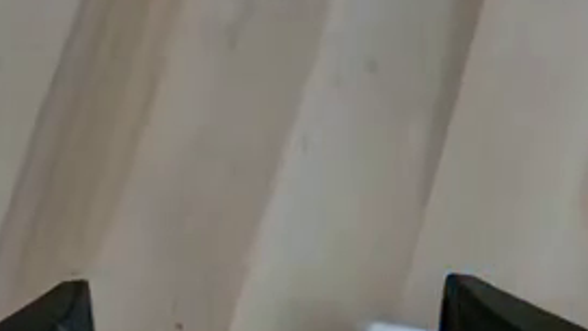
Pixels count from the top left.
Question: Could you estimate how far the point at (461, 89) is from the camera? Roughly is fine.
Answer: 23 cm or so.

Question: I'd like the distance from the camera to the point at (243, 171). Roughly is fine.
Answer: About 22 cm.

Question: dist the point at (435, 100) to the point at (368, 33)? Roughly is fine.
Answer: I'd say 3 cm.

